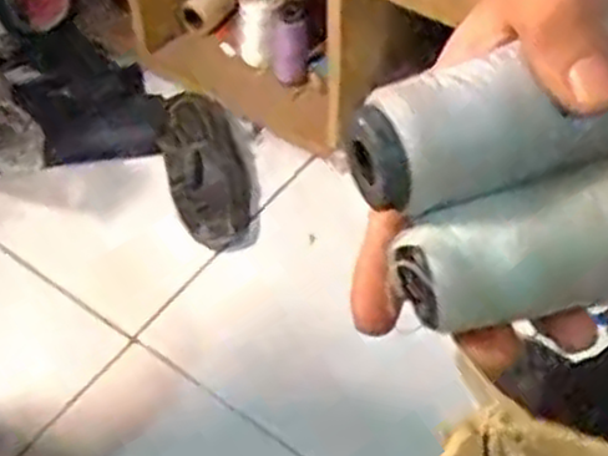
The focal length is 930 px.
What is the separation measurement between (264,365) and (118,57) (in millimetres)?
534

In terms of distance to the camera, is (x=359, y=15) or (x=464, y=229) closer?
(x=464, y=229)

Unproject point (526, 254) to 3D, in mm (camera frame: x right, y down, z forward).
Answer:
(62, 8, 261)

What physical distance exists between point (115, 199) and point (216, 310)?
12.22 inches

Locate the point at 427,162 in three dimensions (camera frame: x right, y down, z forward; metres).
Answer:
(0.034, -0.018, 0.254)

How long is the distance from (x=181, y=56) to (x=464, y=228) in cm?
127.0

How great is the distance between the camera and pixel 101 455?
108.2 centimetres

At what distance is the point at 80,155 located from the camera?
1382 mm

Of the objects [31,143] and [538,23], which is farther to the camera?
[31,143]

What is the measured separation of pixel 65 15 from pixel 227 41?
29.6 cm

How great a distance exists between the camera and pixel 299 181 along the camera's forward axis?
4.452 ft

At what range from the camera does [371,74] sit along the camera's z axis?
129.0 cm

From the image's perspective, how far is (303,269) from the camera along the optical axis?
1.274 meters

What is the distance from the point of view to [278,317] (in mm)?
1248

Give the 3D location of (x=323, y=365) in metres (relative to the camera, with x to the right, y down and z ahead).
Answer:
(0.026, 0.186, 1.244)

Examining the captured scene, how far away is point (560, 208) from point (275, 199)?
42.51 inches

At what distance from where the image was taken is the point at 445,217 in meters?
0.260

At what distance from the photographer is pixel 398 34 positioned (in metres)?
1.295

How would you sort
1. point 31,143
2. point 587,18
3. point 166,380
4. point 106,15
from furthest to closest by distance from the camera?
point 106,15 → point 31,143 → point 166,380 → point 587,18

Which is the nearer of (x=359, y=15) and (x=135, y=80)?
(x=359, y=15)

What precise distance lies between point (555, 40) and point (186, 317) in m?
0.996

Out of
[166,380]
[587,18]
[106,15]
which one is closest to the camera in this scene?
[587,18]

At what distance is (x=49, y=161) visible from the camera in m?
1.363
